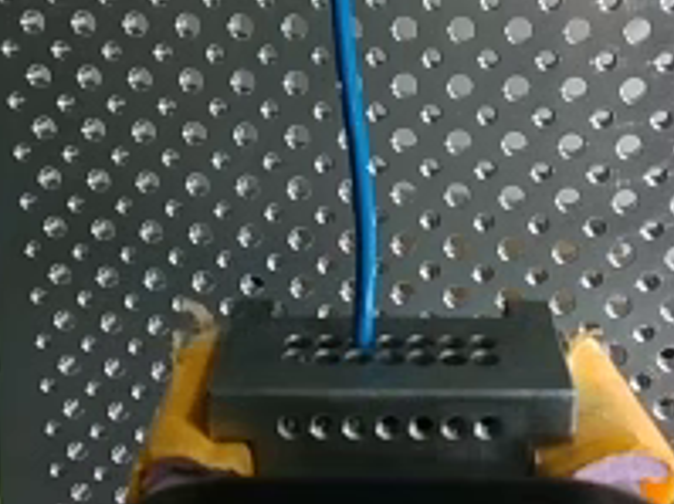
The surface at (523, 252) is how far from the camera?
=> 37.5 centimeters.
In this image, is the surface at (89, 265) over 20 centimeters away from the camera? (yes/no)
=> Yes.
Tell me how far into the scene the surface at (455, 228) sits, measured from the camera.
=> 37.8 centimeters.
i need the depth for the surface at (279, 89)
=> 37.4 centimeters.
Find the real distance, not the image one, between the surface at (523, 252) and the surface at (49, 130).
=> 18.7 centimeters.
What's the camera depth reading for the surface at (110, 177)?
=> 39.9 centimeters.
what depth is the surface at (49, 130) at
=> 39.8 centimeters.
